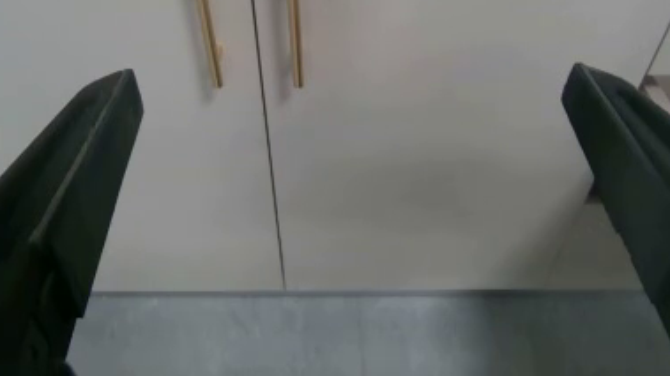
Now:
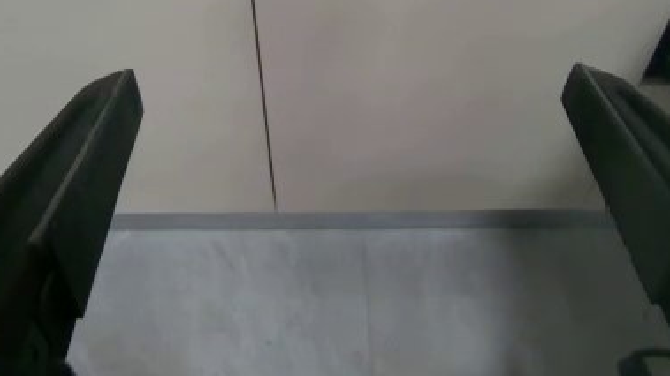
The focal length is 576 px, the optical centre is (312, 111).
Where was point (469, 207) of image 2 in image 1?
[448, 285]
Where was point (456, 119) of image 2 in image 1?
[435, 224]
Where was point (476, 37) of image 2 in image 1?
[449, 171]
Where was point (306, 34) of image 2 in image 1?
[311, 170]
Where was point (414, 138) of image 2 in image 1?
[400, 238]
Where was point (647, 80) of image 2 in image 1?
[591, 196]
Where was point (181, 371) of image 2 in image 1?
out of view
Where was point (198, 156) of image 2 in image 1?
[221, 251]
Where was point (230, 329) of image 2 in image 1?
out of view
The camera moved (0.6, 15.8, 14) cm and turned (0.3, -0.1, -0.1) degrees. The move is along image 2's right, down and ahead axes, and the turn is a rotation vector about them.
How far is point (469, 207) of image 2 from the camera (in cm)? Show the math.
Same point in image 1: (448, 285)
Lens distortion: small
Without the rotation = (448, 285) rotated by (-0.3, 0.1, 0.1) degrees = (449, 289)
Disparity in y = 289 - 207 = 82 px
Pixels from centre = 289 - 111 = 178 px
Depth = (focal length * move down - pixels from centre * move ahead) / disparity = (576 * 15.8 - 178 * 14) / 82 = (9100.8 - 2492) / 82 = 6608.8 / 82 = 80.6 cm
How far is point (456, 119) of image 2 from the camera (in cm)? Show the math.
Same point in image 1: (435, 224)
Lens distortion: small
Without the rotation = (435, 224) rotated by (-0.3, 0.1, 0.1) degrees = (436, 227)
Disparity in y = 227 - 119 = 108 px
Pixels from centre = 227 - 111 = 116 px
Depth = (focal length * move down - pixels from centre * move ahead) / disparity = (576 * 15.8 - 116 * 14) / 108 = (9100.8 - 1624) / 108 = 7476.8 / 108 = 69.2 cm
